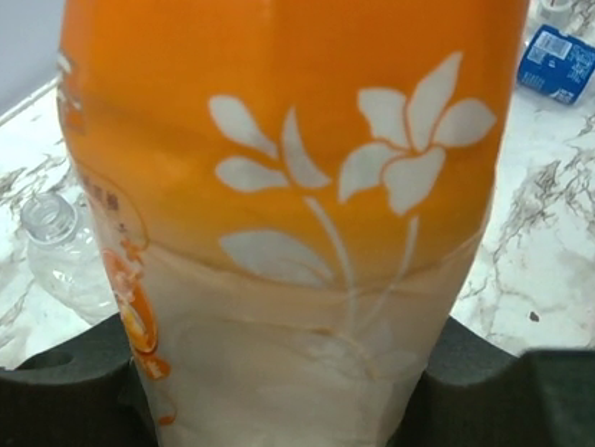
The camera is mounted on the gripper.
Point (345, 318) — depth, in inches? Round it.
Somewhere near 3in.
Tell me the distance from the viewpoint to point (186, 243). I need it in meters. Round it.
About 0.06m from the camera.
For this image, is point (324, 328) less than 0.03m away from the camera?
No.
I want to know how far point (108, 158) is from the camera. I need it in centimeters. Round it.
6cm.
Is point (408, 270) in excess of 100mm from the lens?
No.
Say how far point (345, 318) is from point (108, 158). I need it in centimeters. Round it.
Straight line: 3cm.
